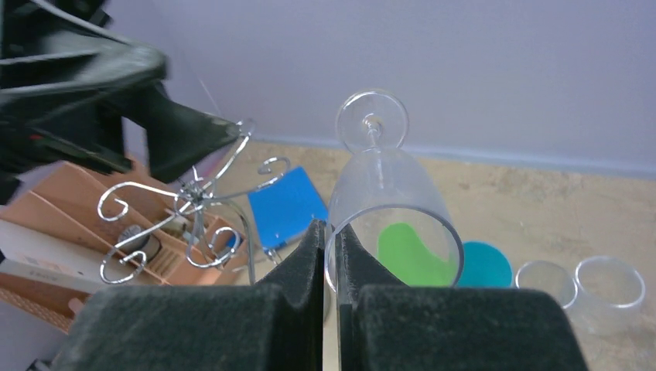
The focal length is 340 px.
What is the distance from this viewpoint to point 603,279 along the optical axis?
37.9cm

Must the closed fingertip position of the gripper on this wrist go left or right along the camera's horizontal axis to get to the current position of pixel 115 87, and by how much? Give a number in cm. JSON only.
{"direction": "left", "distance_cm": 10.8}

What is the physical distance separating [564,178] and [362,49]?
47.1cm

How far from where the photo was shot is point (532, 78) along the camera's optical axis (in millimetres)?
586

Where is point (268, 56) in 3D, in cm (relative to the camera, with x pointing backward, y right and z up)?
(-78.8, -15.6, 31.8)

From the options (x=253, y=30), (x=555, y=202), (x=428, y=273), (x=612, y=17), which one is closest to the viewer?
(x=428, y=273)

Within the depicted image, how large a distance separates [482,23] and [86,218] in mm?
861

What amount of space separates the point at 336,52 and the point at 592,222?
57.8cm

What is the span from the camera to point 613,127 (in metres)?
0.592

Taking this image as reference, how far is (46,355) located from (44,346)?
22 millimetres

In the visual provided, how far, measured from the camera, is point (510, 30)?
0.543m

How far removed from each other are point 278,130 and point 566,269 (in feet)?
2.513

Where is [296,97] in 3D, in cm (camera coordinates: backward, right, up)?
(-85.5, -9.6, 23.8)

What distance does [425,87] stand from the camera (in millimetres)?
684

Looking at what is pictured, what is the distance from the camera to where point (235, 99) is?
957 mm

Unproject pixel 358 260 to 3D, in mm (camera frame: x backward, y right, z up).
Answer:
(-96, 7, -20)

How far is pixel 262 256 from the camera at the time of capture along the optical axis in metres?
0.730

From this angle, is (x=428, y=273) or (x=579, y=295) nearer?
(x=428, y=273)

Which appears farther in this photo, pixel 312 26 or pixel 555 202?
pixel 312 26

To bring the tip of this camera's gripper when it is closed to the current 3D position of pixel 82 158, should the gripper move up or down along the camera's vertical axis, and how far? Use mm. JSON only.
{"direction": "up", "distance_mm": 36}

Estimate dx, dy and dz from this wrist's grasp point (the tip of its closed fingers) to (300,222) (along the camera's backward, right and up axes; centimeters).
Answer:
(-59.0, -7.3, -5.3)

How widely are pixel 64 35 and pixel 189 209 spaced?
256 mm

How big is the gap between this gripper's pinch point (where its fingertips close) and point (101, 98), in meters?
0.135

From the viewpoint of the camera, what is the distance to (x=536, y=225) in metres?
0.601

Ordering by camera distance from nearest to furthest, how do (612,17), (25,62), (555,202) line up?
(25,62), (612,17), (555,202)

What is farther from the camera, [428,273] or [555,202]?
[555,202]

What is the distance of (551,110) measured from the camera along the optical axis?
0.614 meters
